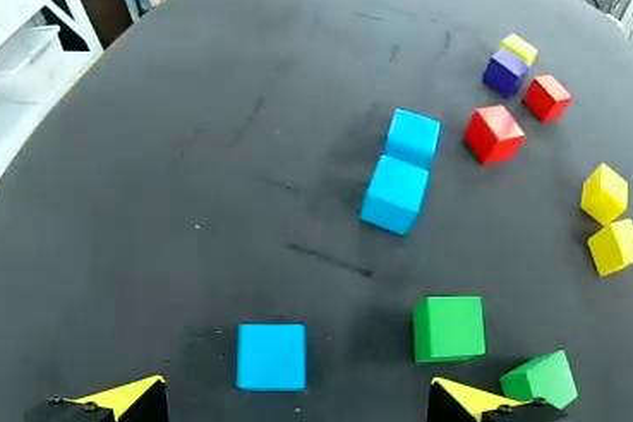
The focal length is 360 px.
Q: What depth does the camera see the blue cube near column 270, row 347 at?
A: Roughly 6.5 in
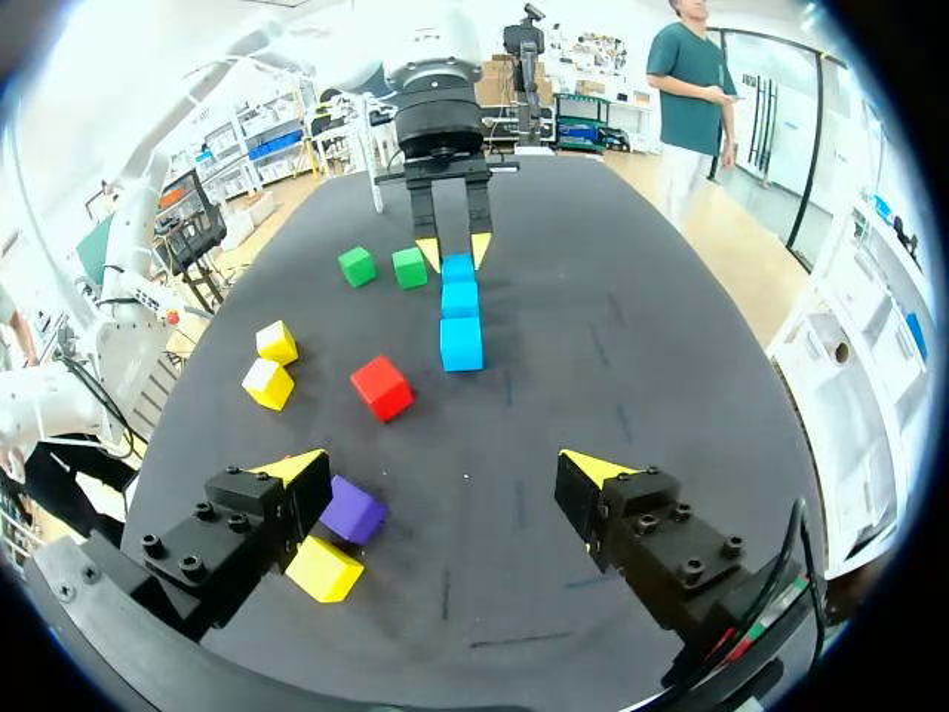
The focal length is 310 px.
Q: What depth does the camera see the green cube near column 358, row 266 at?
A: Roughly 12.7 in
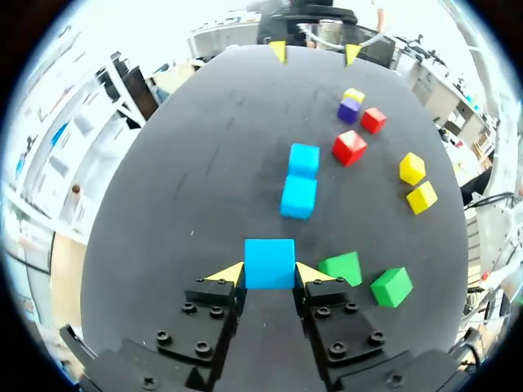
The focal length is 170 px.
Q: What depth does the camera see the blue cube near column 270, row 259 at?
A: Roughly 3.9 in
